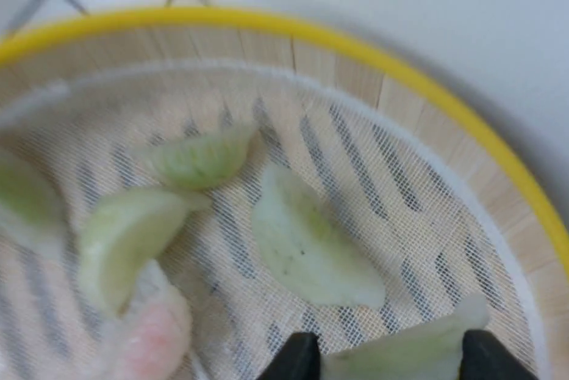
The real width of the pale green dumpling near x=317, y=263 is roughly 0.03 metres.
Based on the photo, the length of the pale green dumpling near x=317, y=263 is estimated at 0.05 metres.
